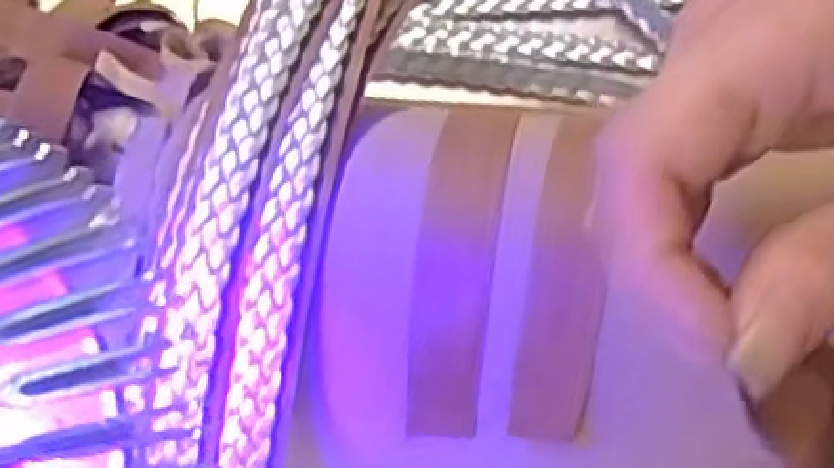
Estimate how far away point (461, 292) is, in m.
0.301
